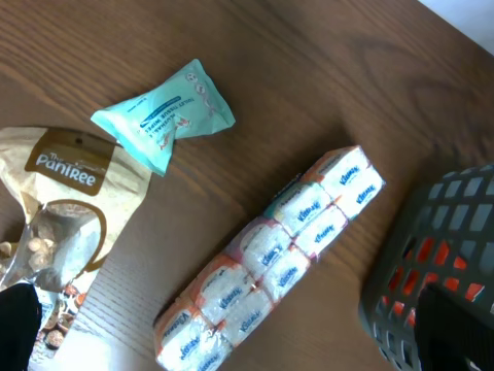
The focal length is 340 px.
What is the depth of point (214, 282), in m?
0.30
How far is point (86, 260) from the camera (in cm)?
33.4
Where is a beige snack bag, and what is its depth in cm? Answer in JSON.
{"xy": [75, 180], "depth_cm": 31.0}
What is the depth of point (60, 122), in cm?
35.0
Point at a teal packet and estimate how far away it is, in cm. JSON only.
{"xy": [180, 111], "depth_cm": 32.6}
